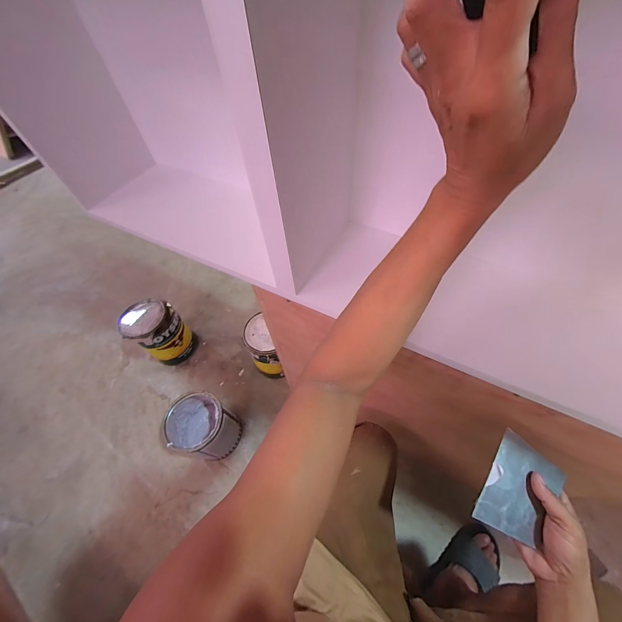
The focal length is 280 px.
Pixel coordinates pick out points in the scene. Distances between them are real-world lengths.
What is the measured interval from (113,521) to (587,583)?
3.643 feet

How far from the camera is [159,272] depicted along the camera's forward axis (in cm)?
137.1

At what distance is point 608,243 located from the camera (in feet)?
1.321

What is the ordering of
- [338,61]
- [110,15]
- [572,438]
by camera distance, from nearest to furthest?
[338,61]
[572,438]
[110,15]

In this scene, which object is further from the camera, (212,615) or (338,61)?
(338,61)

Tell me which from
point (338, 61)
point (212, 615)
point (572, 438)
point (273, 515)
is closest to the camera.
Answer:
point (212, 615)

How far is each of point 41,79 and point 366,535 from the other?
1.024m

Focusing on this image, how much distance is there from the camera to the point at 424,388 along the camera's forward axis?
502 millimetres

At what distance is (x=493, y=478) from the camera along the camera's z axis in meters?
0.357

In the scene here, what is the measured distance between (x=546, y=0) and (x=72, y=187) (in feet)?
2.516

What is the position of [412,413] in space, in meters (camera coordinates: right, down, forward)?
(0.223, 0.225, 0.606)

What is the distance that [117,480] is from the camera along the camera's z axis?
90.1 cm

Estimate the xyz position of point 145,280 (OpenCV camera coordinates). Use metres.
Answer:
(-0.798, -0.143, 1.373)

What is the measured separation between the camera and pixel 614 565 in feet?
2.318

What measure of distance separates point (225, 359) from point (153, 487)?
18.01 inches

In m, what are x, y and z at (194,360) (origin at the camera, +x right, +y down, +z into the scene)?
(-0.456, 0.198, 1.106)

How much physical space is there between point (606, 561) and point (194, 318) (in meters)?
1.529

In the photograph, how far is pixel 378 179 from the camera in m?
0.457

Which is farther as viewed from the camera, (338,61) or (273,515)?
(338,61)

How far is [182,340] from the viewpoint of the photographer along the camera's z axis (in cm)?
104.5

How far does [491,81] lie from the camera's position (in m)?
0.144

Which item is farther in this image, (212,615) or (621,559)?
(621,559)

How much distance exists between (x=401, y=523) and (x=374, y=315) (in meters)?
0.807
